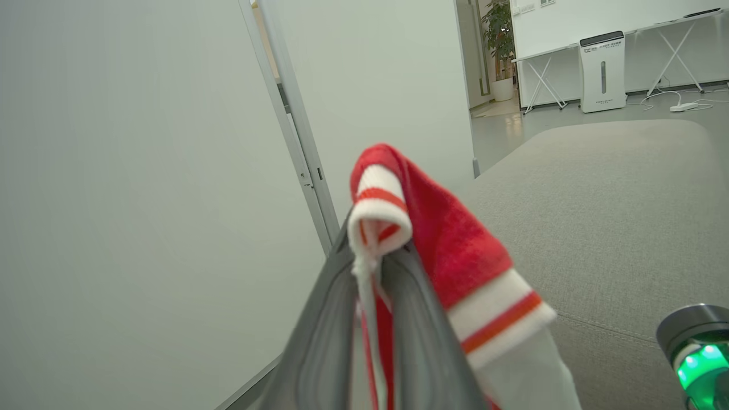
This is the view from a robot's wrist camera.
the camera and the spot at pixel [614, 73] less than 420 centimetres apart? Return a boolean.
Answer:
True
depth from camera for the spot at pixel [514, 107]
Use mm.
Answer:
4023 millimetres
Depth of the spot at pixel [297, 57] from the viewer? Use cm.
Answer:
72.4 centimetres
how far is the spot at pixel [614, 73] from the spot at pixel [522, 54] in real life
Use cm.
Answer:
115.7 centimetres
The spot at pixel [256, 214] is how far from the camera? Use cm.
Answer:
67.4 centimetres
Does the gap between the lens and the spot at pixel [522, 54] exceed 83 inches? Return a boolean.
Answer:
True
